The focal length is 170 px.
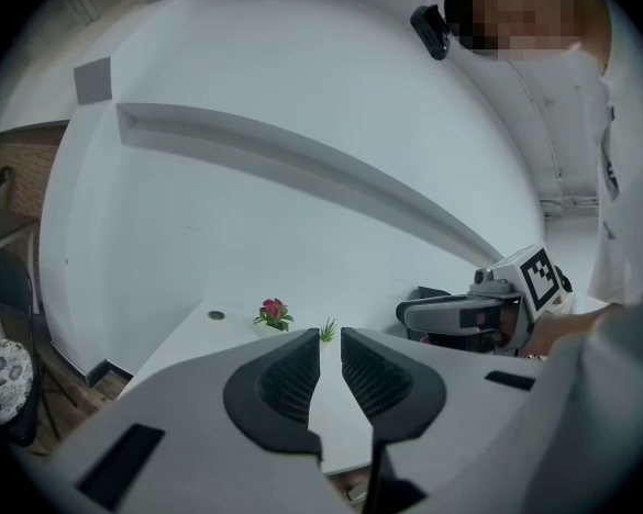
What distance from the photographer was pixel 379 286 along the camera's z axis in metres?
0.844

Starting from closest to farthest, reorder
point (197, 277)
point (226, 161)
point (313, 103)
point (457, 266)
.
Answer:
point (313, 103) < point (226, 161) < point (197, 277) < point (457, 266)

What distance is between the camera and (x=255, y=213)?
0.647 metres

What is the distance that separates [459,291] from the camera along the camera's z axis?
1.048 metres

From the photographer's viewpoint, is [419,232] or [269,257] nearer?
[269,257]

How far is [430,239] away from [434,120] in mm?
674

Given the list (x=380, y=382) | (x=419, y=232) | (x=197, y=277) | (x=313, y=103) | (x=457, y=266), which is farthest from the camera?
(x=457, y=266)

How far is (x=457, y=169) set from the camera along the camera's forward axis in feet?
2.186

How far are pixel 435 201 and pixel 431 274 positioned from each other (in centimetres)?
48.5

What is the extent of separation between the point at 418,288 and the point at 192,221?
1.179 m

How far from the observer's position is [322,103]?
0.484 metres

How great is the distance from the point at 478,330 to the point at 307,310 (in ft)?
2.347

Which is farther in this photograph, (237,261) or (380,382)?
(237,261)

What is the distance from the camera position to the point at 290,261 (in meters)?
0.716

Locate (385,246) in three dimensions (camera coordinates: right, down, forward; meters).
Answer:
(0.326, -0.053, 0.810)

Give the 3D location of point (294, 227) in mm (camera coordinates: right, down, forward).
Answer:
(-117, -123, 692)

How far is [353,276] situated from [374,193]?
0.417 m

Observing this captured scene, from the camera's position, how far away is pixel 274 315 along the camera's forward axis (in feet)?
1.709

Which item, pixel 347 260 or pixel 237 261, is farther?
pixel 347 260

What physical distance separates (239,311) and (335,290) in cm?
45.4

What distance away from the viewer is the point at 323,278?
764mm

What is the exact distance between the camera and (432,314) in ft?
0.491

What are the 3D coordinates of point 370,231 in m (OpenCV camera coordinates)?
(0.240, -0.125, 0.775)
